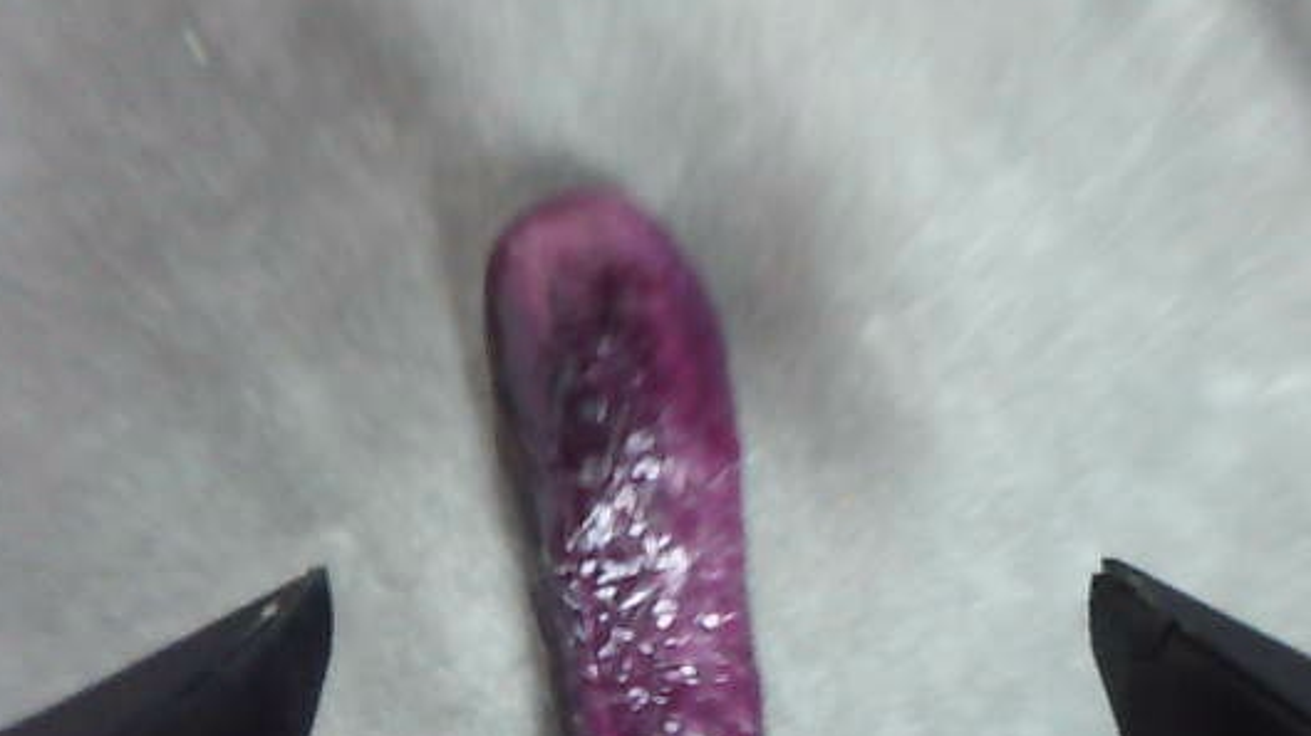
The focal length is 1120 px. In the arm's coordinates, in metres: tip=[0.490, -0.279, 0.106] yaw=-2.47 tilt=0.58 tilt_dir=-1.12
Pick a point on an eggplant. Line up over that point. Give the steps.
Eggplant: at (605, 343)
Going straight down, the gripper lands at: (668, 604)
Error right in the image ≈ -0.011 m
Error up in the image ≈ 0.044 m
Image right, in the arm's axes = (cos(yaw), sin(yaw)) = (cos(-2.47), sin(-2.47)) = (-0.783, -0.622)
Image up, in the arm's axes = (-sin(yaw), cos(yaw)) = (0.622, -0.783)
Move = error right × image right + error up × image up = -0.011 × (-0.783, -0.622) + 0.044 × (0.622, -0.783) = (0.036, -0.028) m
New position = tip + move = (0.490, -0.279) + (0.036, -0.028) = (0.526, -0.307) m
Length of the move = √(0.036² + (-0.028)²) = 0.046 m
Lined up before the move (within 0.02 m)? 0.046 ≥ 0.02, so no
